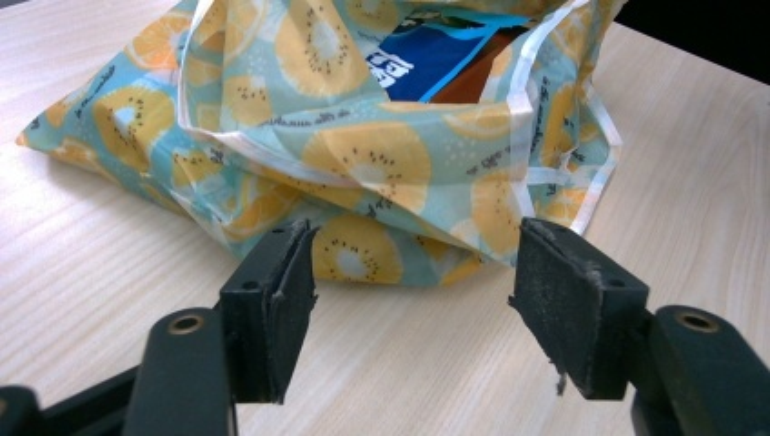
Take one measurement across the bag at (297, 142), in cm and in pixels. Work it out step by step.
Actual size ~ 37.5 cm
Endpoints: (19, 142), (620, 142)
Apparent size = 620 - 19 = 601 px
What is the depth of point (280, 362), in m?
0.075
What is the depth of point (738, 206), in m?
0.273
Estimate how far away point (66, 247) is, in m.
0.201
